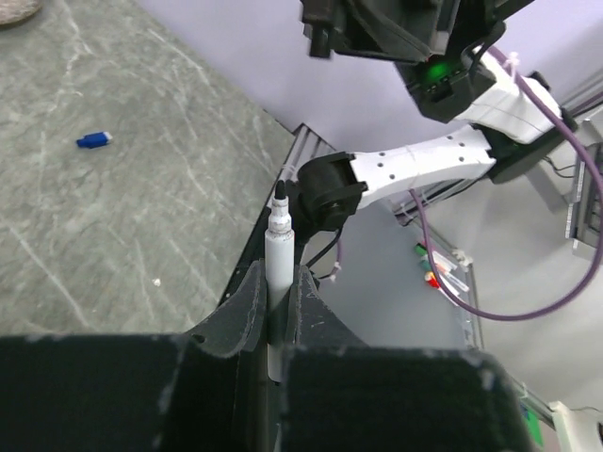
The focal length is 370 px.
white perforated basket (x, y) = Can't see any white perforated basket
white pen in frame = True
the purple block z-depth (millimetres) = No purple block in this image
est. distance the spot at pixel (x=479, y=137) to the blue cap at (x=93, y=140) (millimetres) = 480
